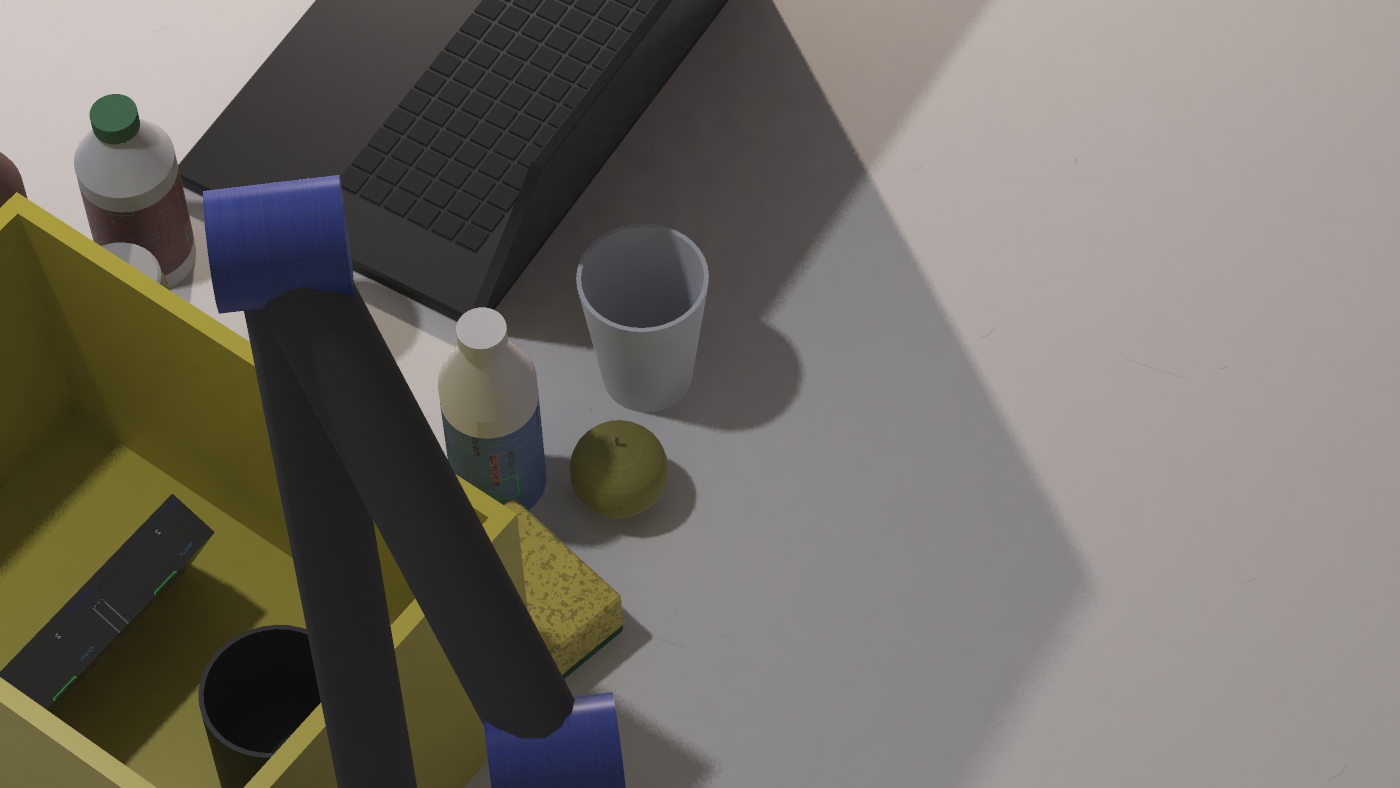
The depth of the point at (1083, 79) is 2.48 m.
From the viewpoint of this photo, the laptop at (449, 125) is 2.45 m away.
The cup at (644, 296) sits 2.33 m from the camera.
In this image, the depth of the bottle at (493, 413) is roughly 2.18 m.
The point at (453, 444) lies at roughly 2.22 m from the camera.
